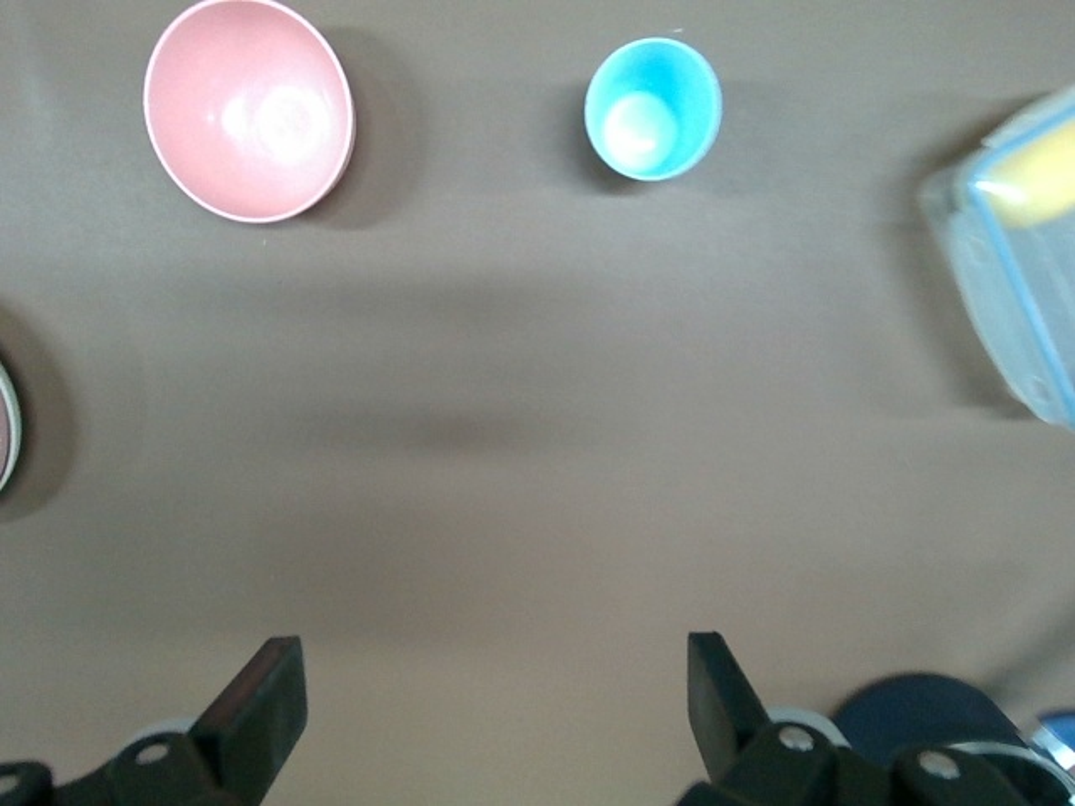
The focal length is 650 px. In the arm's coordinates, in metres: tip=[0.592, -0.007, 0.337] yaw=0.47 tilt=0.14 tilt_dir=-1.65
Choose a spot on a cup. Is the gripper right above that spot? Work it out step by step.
Cup: at (654, 111)
Where the gripper would land: (556, 378)
Gap right in the picture ≈ 0.067 m
Gap up in the picture ≈ 0.187 m
Picture right, in the arm's axes = (cos(yaw), sin(yaw)) = (cos(0.47), sin(0.47)) = (0.892, 0.453)
Picture up, in the arm's axes = (-sin(yaw), cos(yaw)) = (-0.453, 0.892)
Move = gap right × picture right + gap up × picture up = 0.067 × (0.892, 0.453) + 0.187 × (-0.453, 0.892) = (-0.025, 0.197) m
Goal = tip + move = (0.592, -0.007) + (-0.025, 0.197) = (0.567, 0.190) m
Distance to move = √((-0.025)² + 0.197²) = 0.199 m
Lined up (within 0.02 m)? 0.199 ≥ 0.02, so no
